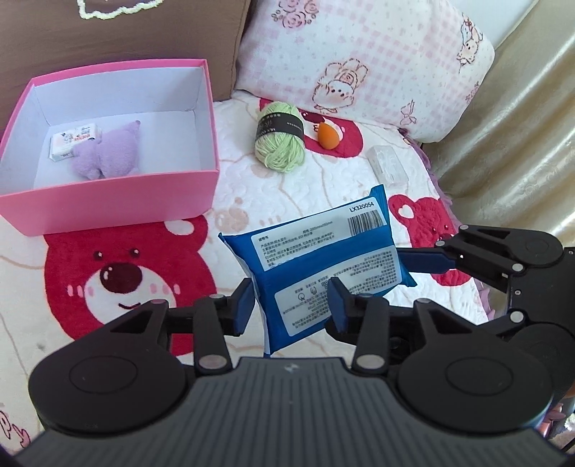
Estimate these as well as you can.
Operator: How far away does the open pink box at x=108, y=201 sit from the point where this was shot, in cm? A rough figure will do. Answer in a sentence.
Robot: That's 24 cm.
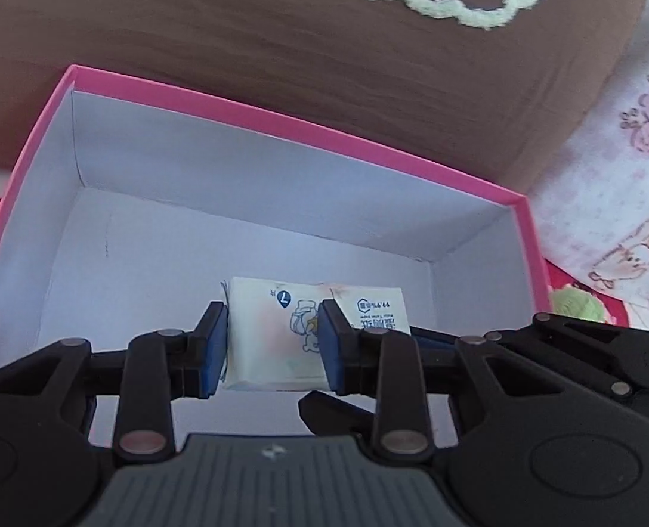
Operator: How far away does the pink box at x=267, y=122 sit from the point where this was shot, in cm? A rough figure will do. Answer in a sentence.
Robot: That's 21 cm.
